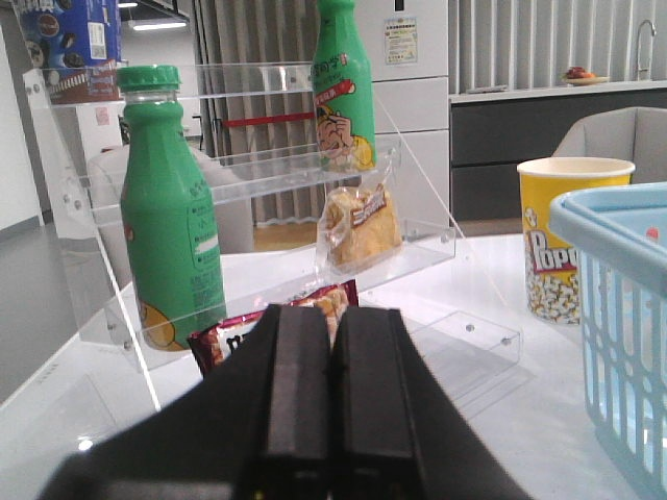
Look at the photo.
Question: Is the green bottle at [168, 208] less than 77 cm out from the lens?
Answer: yes

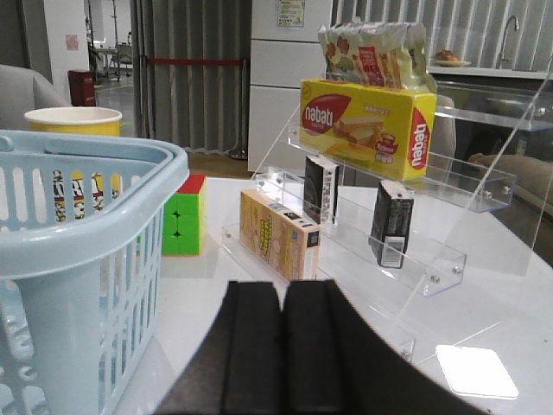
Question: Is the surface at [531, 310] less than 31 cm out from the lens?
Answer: no

